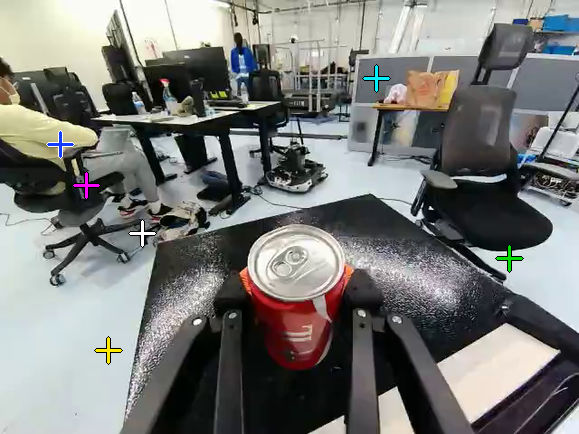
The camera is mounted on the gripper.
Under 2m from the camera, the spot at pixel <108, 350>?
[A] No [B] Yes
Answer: B
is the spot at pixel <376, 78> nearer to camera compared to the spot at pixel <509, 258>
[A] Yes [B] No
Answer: B
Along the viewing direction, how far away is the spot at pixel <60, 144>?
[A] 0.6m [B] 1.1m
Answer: B
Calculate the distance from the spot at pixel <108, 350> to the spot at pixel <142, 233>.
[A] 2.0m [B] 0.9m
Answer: B
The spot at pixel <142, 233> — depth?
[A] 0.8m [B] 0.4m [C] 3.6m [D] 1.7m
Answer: D
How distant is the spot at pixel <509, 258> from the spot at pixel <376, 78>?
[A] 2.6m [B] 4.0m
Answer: A
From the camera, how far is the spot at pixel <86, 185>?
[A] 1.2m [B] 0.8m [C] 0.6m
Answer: A
